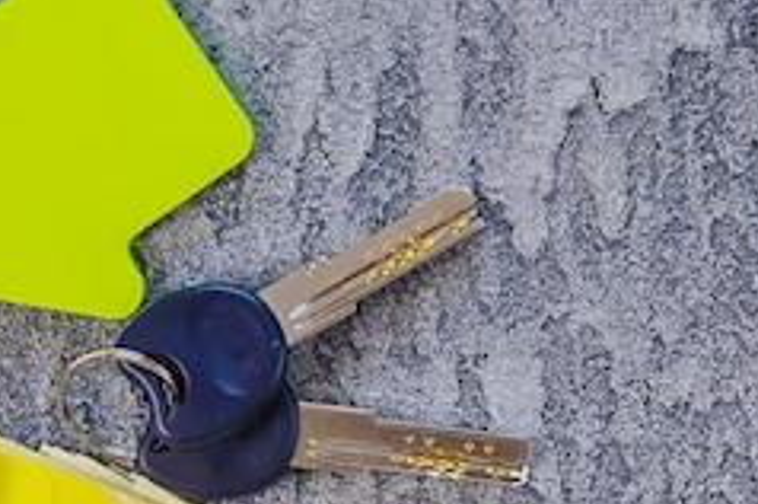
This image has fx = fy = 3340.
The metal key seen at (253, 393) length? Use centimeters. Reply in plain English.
It measures roughly 6.0cm.
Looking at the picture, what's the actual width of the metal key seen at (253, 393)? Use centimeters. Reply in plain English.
Just about 2.9cm.
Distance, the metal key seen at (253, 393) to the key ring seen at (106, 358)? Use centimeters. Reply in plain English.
Somewhere around 2.7cm.
